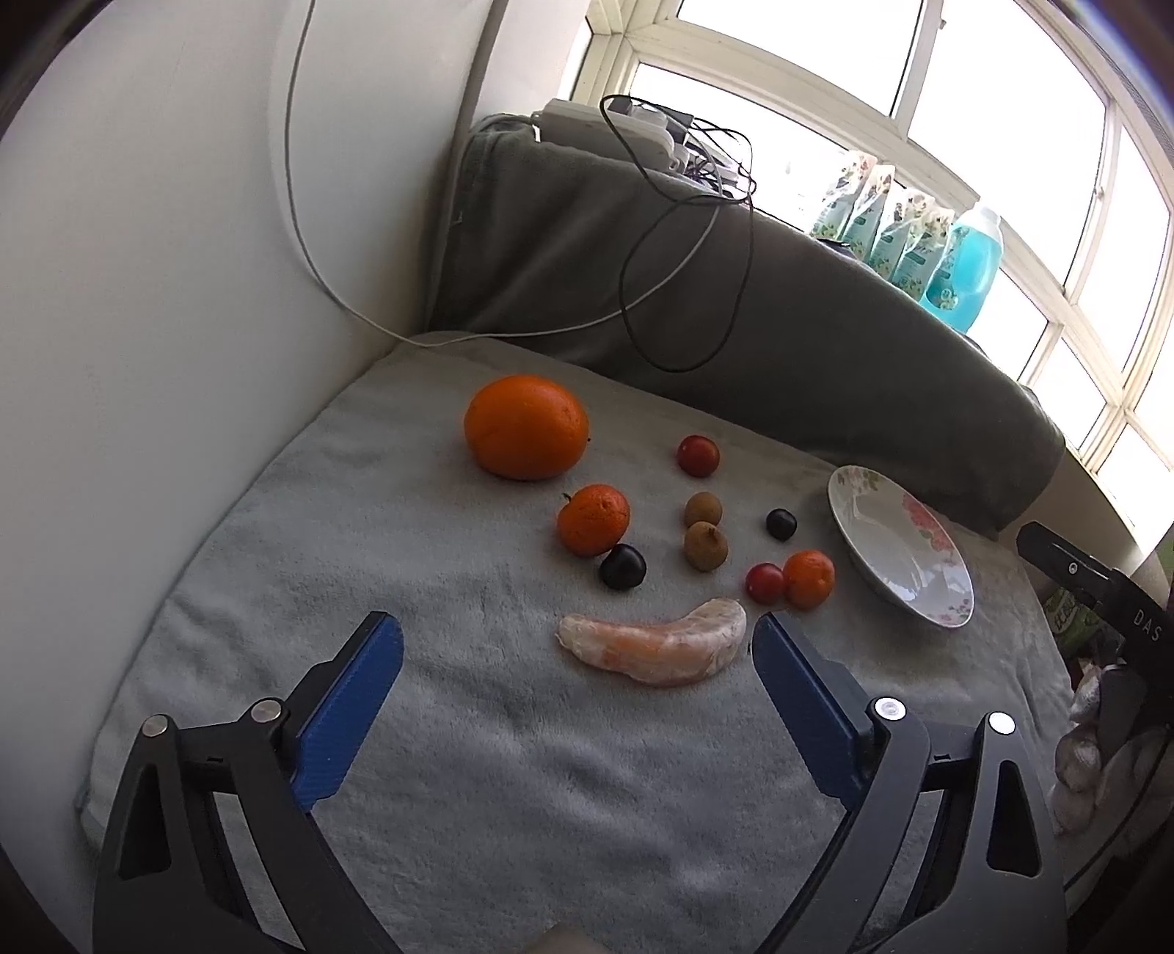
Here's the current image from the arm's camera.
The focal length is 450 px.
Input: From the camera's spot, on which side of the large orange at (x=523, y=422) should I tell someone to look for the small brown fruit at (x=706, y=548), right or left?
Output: Right.
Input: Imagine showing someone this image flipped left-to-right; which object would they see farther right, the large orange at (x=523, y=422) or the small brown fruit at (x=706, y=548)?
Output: The large orange.
